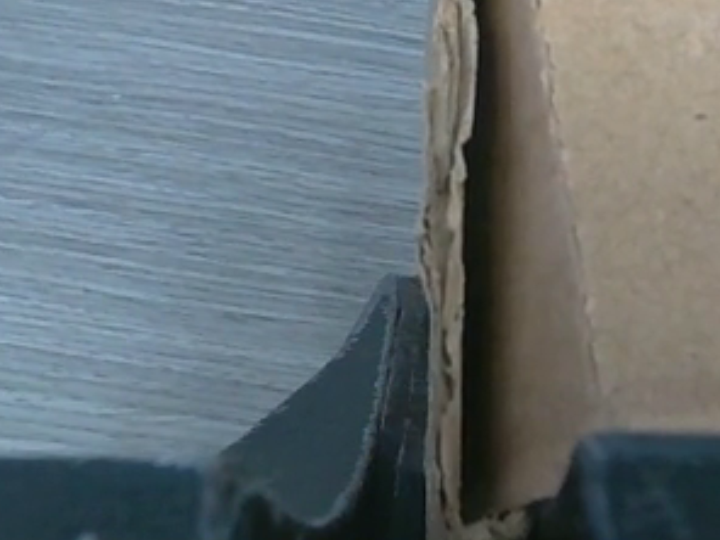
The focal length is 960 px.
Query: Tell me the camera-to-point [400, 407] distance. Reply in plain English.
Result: I'd estimate 97 mm.
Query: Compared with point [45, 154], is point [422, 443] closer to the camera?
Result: Yes.
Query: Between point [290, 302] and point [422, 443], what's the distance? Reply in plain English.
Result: The distance is about 157 mm.
